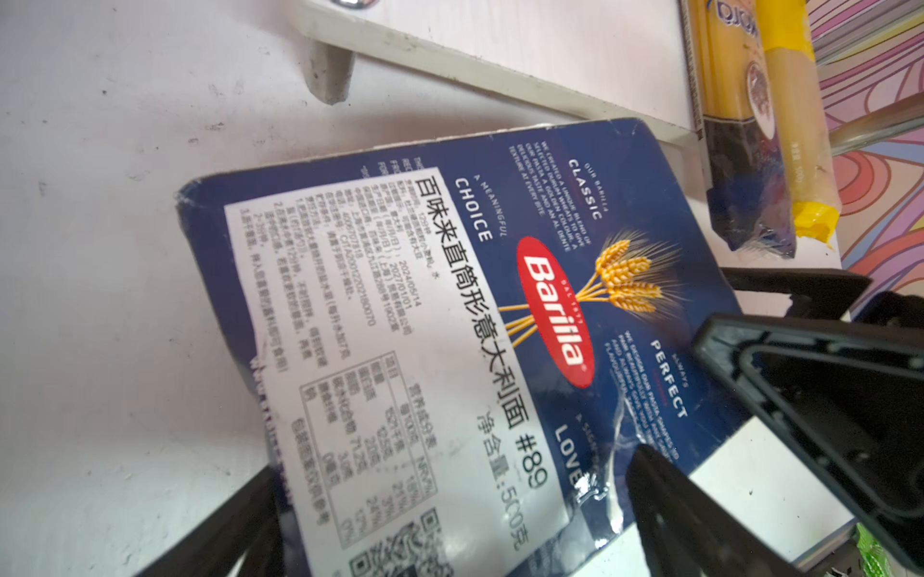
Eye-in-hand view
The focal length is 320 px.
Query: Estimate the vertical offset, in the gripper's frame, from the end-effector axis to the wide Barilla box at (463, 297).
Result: Move 1.5 inches up.
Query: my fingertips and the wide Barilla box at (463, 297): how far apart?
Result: 1.9 inches, roughly.
